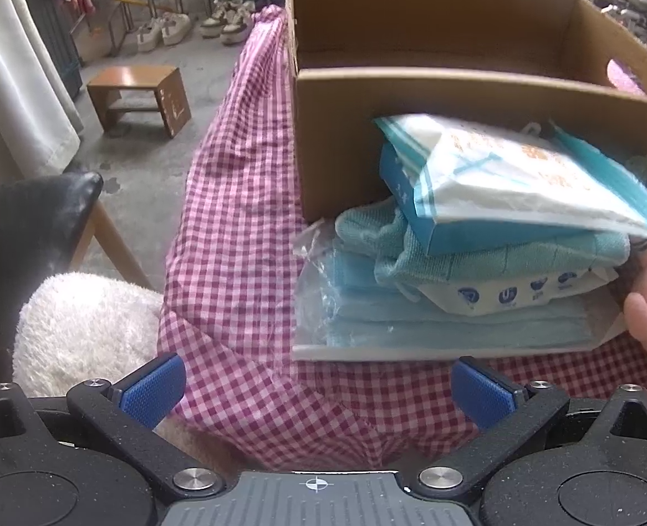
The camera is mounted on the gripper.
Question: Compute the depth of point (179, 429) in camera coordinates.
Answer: 207 millimeters.

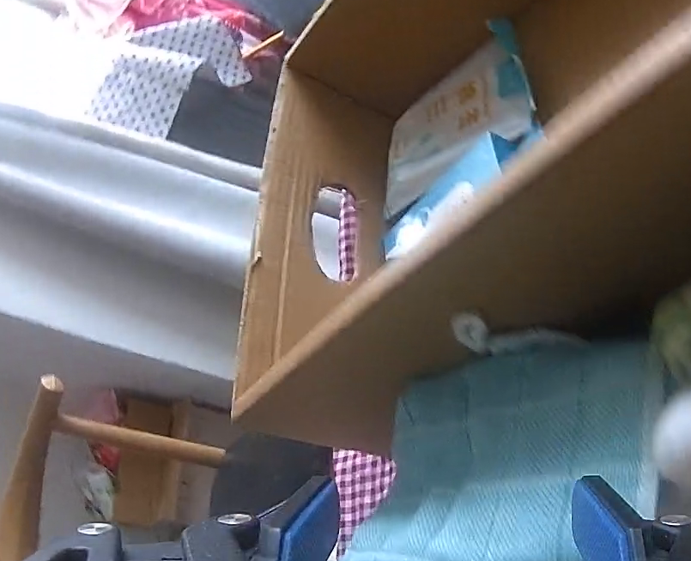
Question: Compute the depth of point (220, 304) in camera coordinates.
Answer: 1325 millimeters.

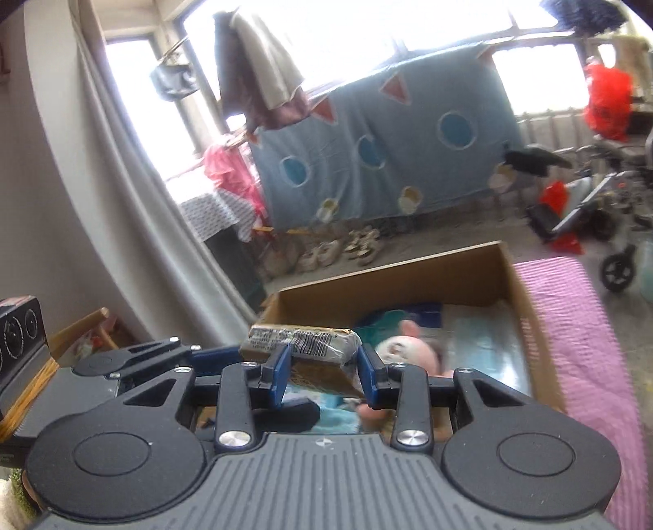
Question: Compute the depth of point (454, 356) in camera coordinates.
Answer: 352 millimeters.

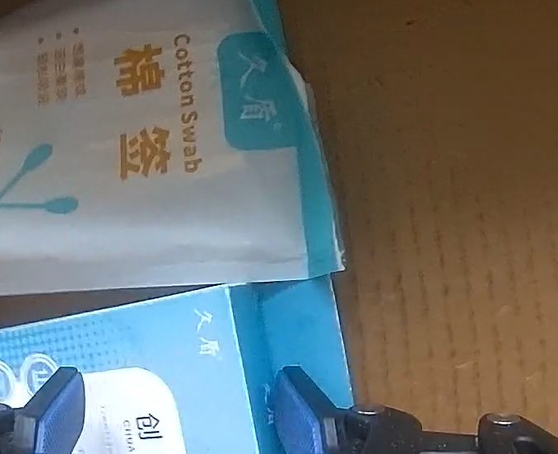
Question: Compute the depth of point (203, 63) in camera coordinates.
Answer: 170 millimeters.

